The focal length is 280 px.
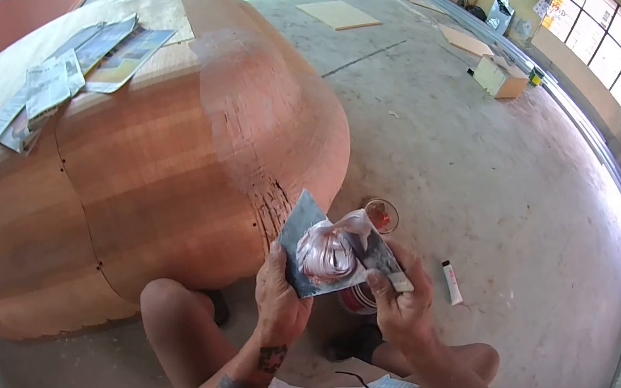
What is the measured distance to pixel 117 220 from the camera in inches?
18.14

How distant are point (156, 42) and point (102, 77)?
0.525 feet

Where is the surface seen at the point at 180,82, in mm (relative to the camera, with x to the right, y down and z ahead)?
(-247, -210, 448)

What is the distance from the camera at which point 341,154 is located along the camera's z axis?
707 millimetres

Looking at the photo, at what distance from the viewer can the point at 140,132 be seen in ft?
1.43

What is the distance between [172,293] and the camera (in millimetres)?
353

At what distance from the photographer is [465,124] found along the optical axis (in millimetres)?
1425

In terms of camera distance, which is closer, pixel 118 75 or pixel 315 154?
pixel 118 75

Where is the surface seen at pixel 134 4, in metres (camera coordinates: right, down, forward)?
(-0.613, -0.655, 0.635)

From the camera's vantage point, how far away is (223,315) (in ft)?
2.40

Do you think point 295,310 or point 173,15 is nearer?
point 295,310

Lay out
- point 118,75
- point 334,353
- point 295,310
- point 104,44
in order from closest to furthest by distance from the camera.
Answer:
point 295,310 → point 118,75 → point 104,44 → point 334,353

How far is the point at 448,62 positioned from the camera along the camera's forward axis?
5.774 ft

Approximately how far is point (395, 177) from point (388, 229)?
258 millimetres

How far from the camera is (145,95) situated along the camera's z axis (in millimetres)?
421

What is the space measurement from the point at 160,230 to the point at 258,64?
40.2 centimetres

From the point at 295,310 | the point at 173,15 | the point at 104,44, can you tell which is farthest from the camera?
the point at 173,15

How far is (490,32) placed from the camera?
238.4 cm

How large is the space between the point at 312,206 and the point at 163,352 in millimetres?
319

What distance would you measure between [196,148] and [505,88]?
7.160ft

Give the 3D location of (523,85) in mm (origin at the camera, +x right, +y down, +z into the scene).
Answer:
(1919, -922, 1762)

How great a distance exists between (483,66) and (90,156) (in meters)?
2.26
